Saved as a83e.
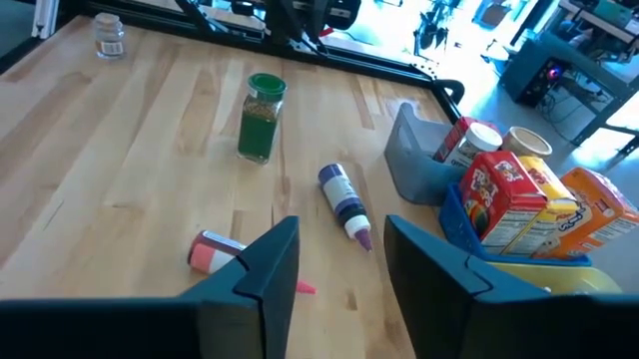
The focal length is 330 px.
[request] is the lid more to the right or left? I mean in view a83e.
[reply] right
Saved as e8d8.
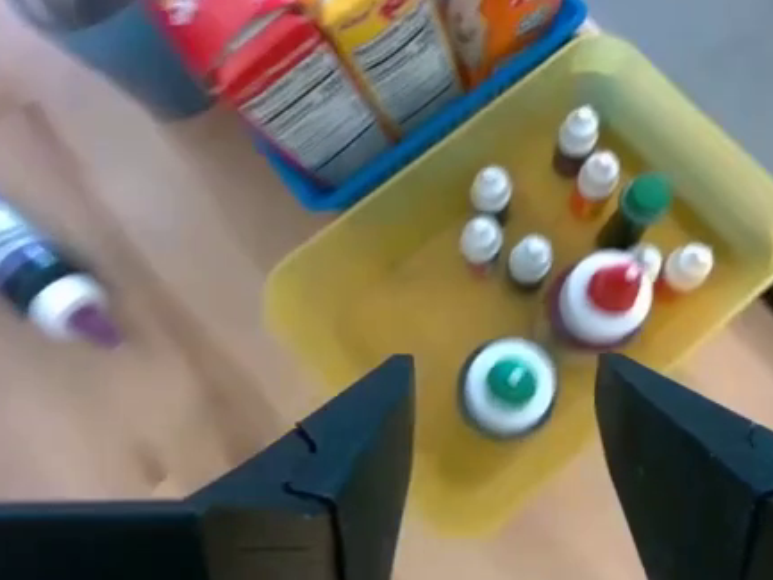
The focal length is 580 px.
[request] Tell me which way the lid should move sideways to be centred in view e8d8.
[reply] left
